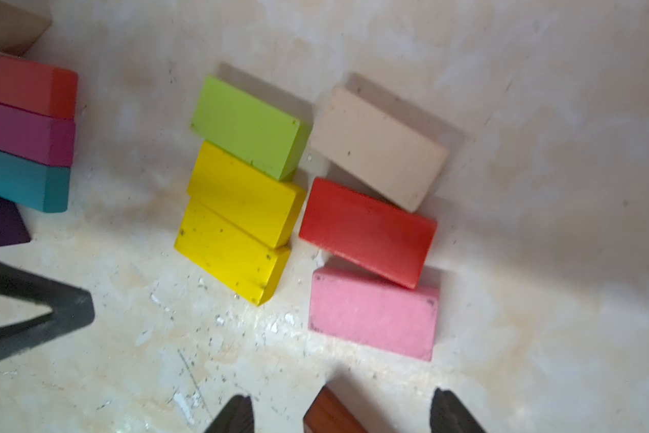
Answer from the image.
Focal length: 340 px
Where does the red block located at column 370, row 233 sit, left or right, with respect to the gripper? right
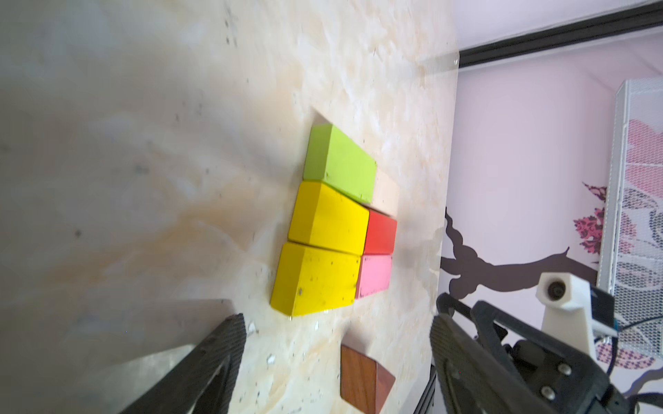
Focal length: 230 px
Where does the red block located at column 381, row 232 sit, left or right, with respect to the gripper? right
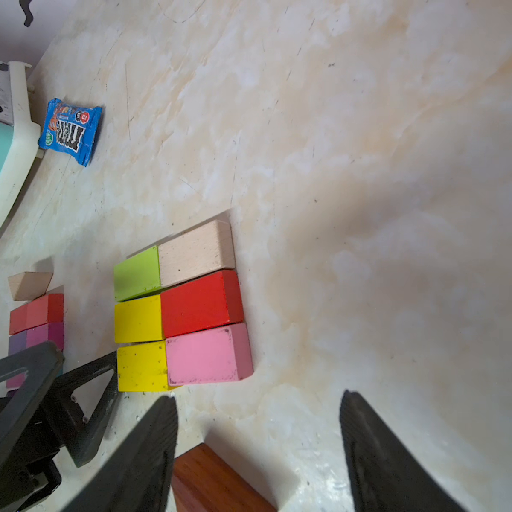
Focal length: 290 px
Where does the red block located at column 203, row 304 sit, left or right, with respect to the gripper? left
